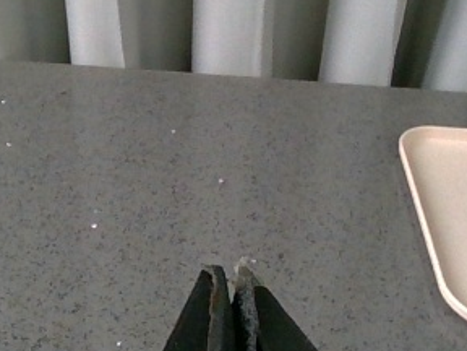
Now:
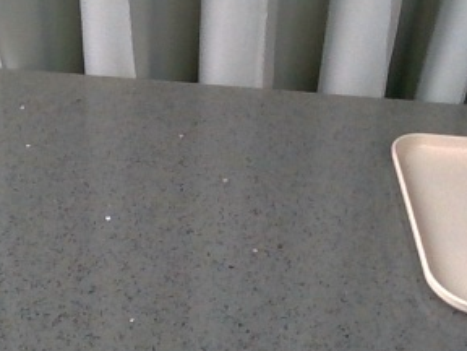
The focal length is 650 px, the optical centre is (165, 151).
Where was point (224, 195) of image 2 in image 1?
[219, 198]
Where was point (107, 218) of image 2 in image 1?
[93, 226]
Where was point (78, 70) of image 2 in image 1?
[64, 59]
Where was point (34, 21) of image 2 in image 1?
[16, 9]
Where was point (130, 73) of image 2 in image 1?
[119, 62]
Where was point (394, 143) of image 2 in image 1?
[402, 137]
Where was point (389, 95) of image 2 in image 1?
[396, 83]
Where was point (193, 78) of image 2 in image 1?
[186, 66]
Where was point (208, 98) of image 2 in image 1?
[202, 89]
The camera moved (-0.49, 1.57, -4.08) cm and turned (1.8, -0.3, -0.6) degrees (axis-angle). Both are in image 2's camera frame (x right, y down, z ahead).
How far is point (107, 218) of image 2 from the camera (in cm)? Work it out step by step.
Same point in image 1: (93, 226)
Lens distortion: small
Corrected for the turn = (93, 226) rotated by (-1.8, 0.3, 0.6) degrees = (95, 246)
Disparity in y = 246 - 218 = 28 px
Pixels from centre = 246 - 151 = 95 px
Depth = (focal length * move down - pixels from centre * move ahead) / disparity = (650 * 1.57 - 95 * (-4.08)) / 28 = (1020.5 - (-387.6)) / 28 = 1408.1 / 28 = 50.3 cm
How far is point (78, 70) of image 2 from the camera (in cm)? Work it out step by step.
Same point in image 1: (64, 59)
Lens distortion: small
Corrected for the turn = (64, 59) rotated by (-1.8, 0.3, 0.6) degrees = (69, 79)
Disparity in x = 69 - 78 = -9 px, too small to triangulate
Depth by eye ~ 76.5 cm
